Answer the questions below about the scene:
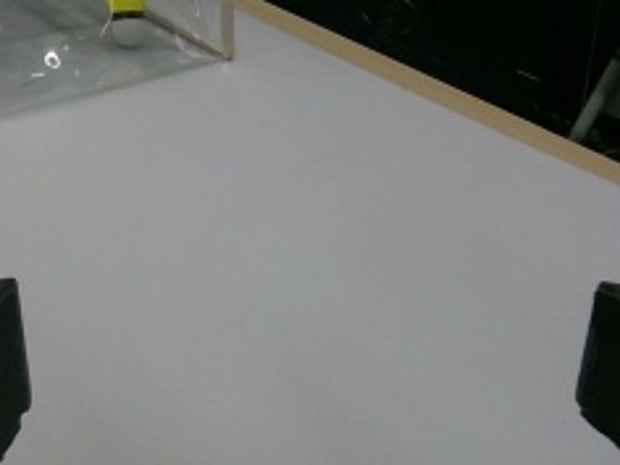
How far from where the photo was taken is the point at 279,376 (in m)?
0.229

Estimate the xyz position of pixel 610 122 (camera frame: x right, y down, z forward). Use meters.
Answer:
(0.812, -0.297, 1.653)

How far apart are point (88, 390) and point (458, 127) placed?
1.091 feet

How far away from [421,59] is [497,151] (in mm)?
1782

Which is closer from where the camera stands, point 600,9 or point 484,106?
point 484,106

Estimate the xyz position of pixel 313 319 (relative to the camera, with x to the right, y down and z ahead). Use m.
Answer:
(0.001, 0.039, 0.258)

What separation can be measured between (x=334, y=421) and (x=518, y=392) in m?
0.085

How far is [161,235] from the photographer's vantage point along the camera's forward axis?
282mm

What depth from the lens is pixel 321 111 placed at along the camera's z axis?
422 millimetres

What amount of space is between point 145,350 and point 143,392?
0.020 meters

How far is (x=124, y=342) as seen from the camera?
226 mm

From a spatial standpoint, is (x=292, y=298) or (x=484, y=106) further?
(x=484, y=106)

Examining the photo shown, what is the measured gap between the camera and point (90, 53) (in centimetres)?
42.8

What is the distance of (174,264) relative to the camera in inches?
10.57

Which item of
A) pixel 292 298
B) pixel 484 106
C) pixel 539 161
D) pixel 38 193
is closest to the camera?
pixel 292 298

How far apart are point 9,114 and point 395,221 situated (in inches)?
9.63

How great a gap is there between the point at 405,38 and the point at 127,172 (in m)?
1.878

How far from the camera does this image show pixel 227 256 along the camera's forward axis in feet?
0.920

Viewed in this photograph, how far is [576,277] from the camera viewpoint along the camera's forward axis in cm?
32.1

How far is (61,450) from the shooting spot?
0.605 feet

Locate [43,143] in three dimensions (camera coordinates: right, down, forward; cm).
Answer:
(-15.7, -5.3, 32.5)

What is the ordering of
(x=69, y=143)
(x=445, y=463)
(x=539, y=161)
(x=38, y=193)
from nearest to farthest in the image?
(x=445, y=463) → (x=38, y=193) → (x=69, y=143) → (x=539, y=161)
